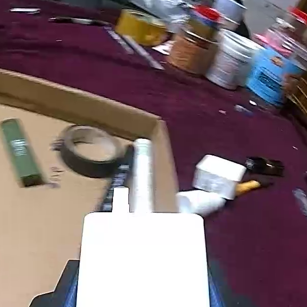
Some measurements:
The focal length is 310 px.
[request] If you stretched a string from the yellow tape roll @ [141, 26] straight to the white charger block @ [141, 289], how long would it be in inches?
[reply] The distance is about 24 inches.
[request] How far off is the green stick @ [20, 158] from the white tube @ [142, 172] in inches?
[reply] It's about 4 inches.
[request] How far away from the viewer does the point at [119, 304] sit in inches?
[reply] Maybe 4 inches.
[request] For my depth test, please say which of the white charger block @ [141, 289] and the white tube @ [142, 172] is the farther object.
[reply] The white tube is further away.
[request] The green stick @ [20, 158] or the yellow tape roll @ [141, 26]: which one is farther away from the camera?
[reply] That's the yellow tape roll.
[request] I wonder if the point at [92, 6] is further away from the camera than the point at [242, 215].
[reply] Yes.
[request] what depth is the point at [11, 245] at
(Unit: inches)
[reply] Around 7 inches.
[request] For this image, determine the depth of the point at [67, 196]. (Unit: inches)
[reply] 10 inches.
